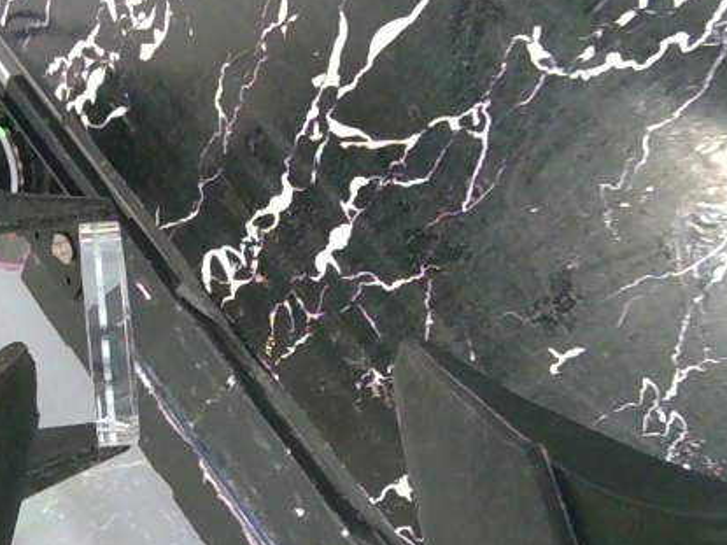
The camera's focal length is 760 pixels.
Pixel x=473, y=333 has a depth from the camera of 30 centimeters.
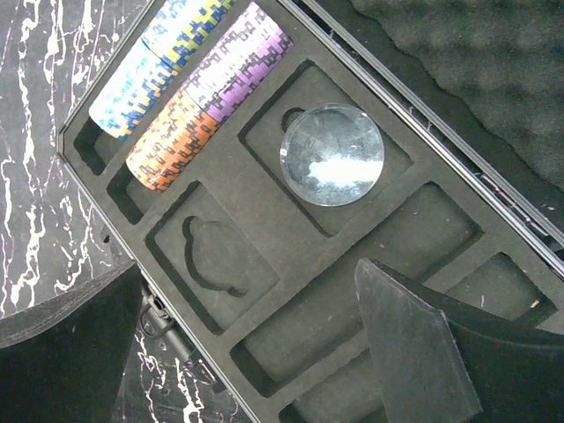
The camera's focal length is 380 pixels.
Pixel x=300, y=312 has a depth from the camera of 27 centimeters.
